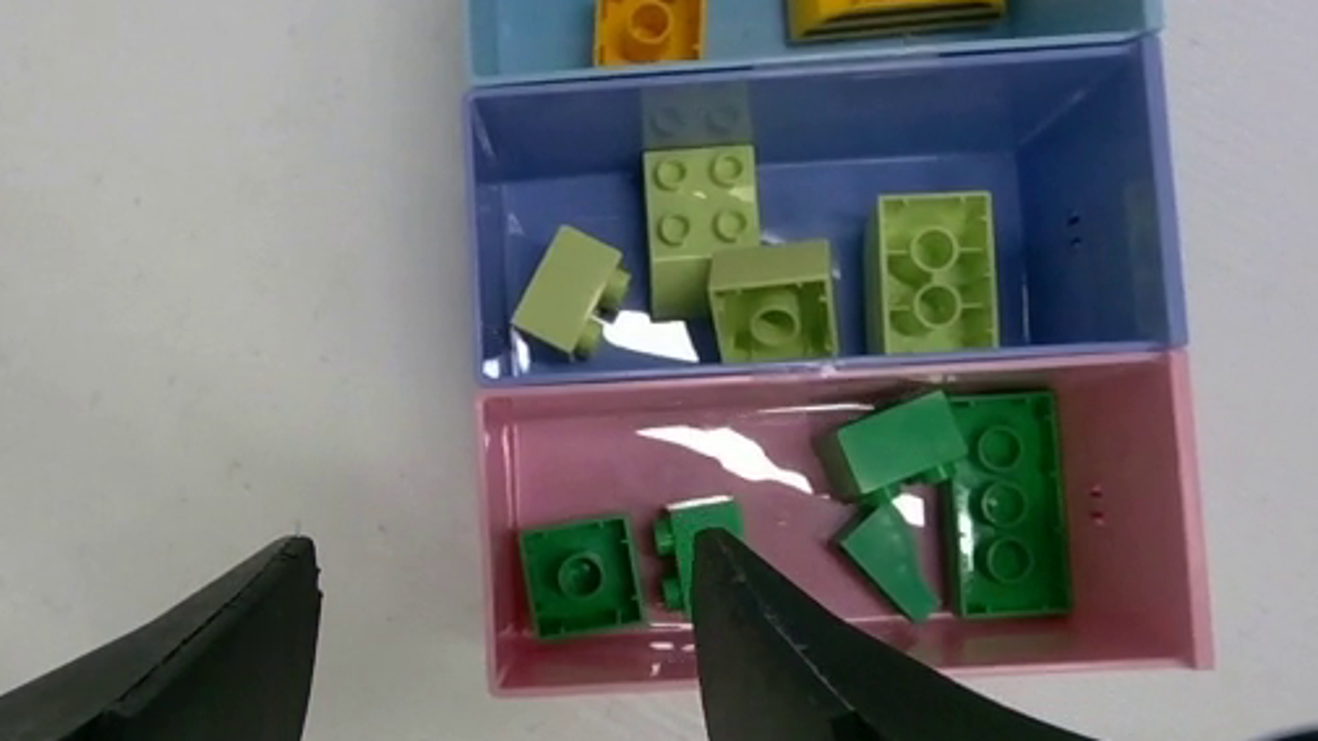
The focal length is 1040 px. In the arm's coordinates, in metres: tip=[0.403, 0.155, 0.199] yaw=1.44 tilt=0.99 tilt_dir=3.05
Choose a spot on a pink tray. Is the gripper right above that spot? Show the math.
Pink tray: at (572, 452)
Where the gripper would land: (554, 550)
Offset right in the picture ≈ 0.005 m
Offset up in the picture ≈ 0.029 m
Picture right, in the arm's axes = (cos(yaw), sin(yaw)) = (cos(1.44), sin(1.44)) = (0.130, 0.991)
Picture up, in the arm's axes = (-sin(yaw), cos(yaw)) = (-0.991, 0.130)
Move = offset right × picture right + offset up × picture up = 0.005 × (0.130, 0.991) + 0.029 × (-0.991, 0.130) = (-0.028, 0.009) m
New position = tip + move = (0.403, 0.155) + (-0.028, 0.009) = (0.375, 0.164) m
Distance to move = √((-0.028)² + 0.009²) = 0.029 m
Lined up (within 0.02 m)? 0.029 ≥ 0.02, so no
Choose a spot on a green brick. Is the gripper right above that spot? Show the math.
Green brick: at (771, 290)
Where the gripper would land: (554, 550)
Offset right in the picture ≈ 0.060 m
Offset up in the picture ≈ 0.069 m
Picture right, in the arm's axes = (cos(yaw), sin(yaw)) = (cos(1.44), sin(1.44)) = (0.130, 0.991)
Picture up, in the arm's axes = (-sin(yaw), cos(yaw)) = (-0.991, 0.130)
Move = offset right × picture right + offset up × picture up = 0.060 × (0.130, 0.991) + 0.069 × (-0.991, 0.130) = (-0.061, 0.068) m
New position = tip + move = (0.403, 0.155) + (-0.061, 0.068) = (0.342, 0.223) m
Distance to move = √((-0.061)² + 0.068²) = 0.091 m
Lined up (within 0.02 m)? 0.091 ≥ 0.02, so no
